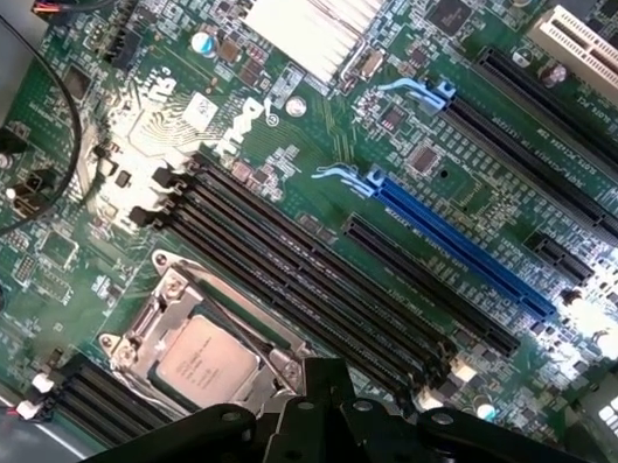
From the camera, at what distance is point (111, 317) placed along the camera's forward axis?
225mm

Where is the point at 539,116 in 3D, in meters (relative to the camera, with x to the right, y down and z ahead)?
(0.087, -0.044, 0.178)

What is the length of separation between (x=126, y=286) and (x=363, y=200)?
12.1 centimetres

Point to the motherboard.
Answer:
(300,198)

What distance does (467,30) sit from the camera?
0.179m

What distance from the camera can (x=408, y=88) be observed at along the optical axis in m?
0.178

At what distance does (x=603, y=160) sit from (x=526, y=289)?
0.056 meters

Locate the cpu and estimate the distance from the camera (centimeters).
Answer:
[205,364], 21.5 centimeters

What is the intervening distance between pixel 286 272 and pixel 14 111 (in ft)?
0.478

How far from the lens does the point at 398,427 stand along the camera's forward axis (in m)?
0.098

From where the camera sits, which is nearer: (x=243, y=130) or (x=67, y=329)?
(x=243, y=130)

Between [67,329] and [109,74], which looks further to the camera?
[67,329]

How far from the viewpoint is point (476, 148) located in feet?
0.620

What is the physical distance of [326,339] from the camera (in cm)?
20.9

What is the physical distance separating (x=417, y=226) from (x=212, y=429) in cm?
12.1

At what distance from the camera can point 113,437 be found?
0.778 ft

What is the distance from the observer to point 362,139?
192 millimetres

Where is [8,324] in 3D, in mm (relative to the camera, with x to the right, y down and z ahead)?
(-159, 49, 233)
